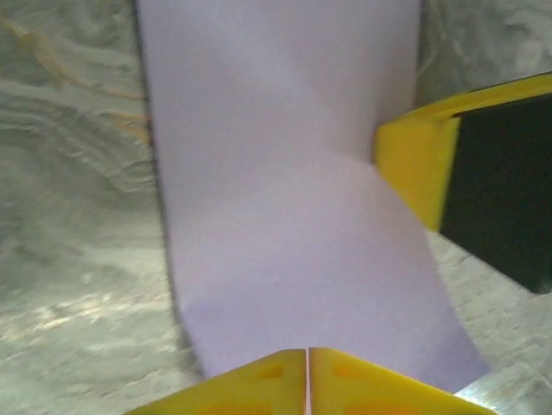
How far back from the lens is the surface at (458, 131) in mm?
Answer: Approximately 124 mm.
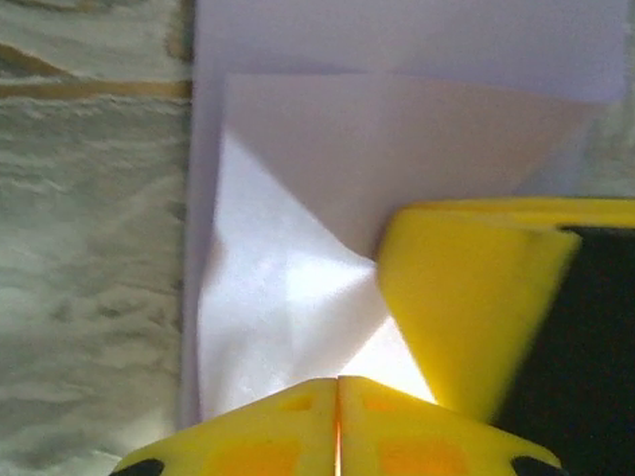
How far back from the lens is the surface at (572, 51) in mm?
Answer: Approximately 112 mm.
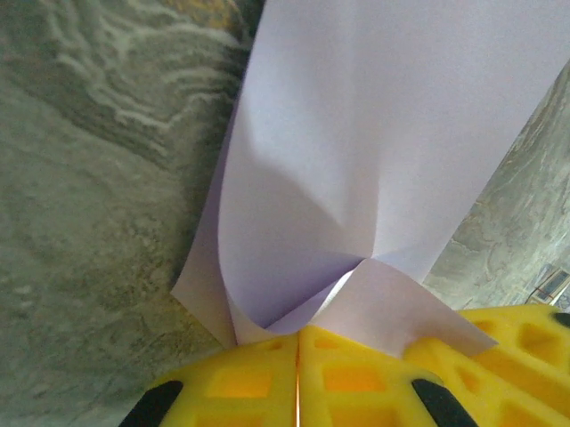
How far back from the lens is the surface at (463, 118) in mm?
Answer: Approximately 90 mm.
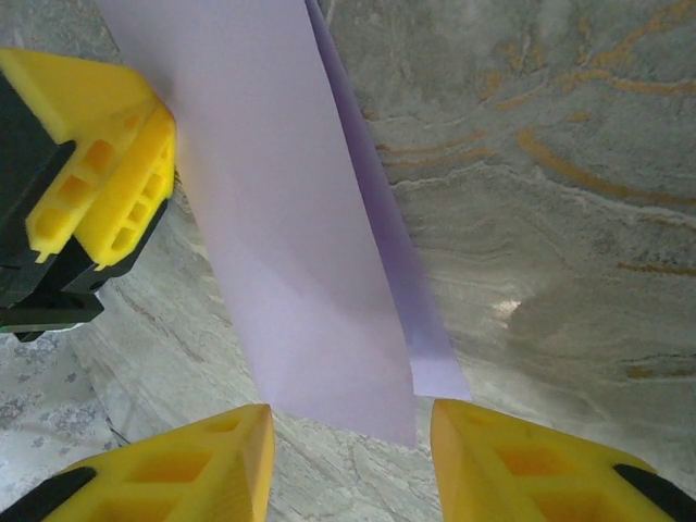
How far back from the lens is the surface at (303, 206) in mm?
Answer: Approximately 127 mm.
